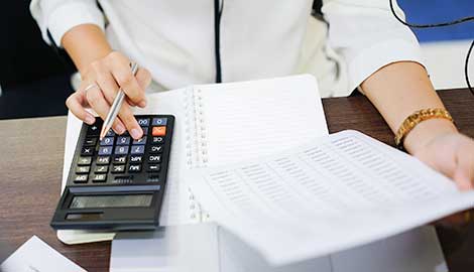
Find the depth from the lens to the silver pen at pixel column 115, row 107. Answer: ~0.918 m
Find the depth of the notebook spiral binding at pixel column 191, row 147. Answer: ~0.914 m
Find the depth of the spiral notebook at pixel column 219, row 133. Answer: ~0.924 m
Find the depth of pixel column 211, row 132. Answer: ~0.926 m
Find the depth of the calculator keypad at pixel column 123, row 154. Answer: ~0.895 m
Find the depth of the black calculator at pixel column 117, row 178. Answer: ~0.871 m
